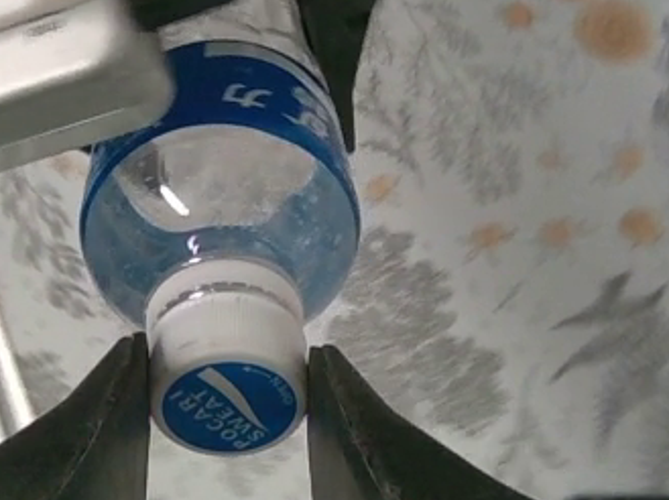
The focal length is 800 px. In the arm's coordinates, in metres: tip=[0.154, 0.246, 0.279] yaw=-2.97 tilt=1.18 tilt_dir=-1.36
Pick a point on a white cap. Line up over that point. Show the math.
White cap: at (226, 405)
Where the gripper would land: (289, 454)
Offset right in the picture ≈ -0.001 m
Offset up in the picture ≈ -0.010 m, ignoring height (the point only appears above the landing spot because of the viewpoint)
Picture right, in the arm's axes = (cos(yaw), sin(yaw)) = (cos(-2.97), sin(-2.97)) = (-0.985, -0.171)
Picture up, in the arm's axes = (-sin(yaw), cos(yaw)) = (0.171, -0.985)
Move = offset right × picture right + offset up × picture up = -0.001 × (-0.985, -0.171) + (-0.010) × (0.171, -0.985) = (-0.001, 0.010) m
Goal = tip + move = (0.154, 0.246) + (-0.001, 0.010) = (0.153, 0.256) m
Distance to move = √((-0.001)² + 0.010²) = 0.010 m
Lined up to begin with (within 0.02 m)? 0.010 < 0.02, so yes
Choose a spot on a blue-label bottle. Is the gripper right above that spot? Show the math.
Blue-label bottle: at (226, 206)
Where the gripper would land: (289, 454)
Offset right in the picture ≈ -0.003 m
Offset up in the picture ≈ 0.034 m
Picture right, in the arm's axes = (cos(yaw), sin(yaw)) = (cos(-2.97), sin(-2.97)) = (-0.985, -0.171)
Picture up, in the arm's axes = (-sin(yaw), cos(yaw)) = (0.171, -0.985)
Move = offset right × picture right + offset up × picture up = -0.003 × (-0.985, -0.171) + 0.034 × (0.171, -0.985) = (0.009, -0.033) m
Goal = tip + move = (0.154, 0.246) + (0.009, -0.033) = (0.163, 0.213) m
Distance to move = √(0.009² + (-0.033)²) = 0.034 m
Lined up (within 0.02 m)? 0.034 ≥ 0.02, so no
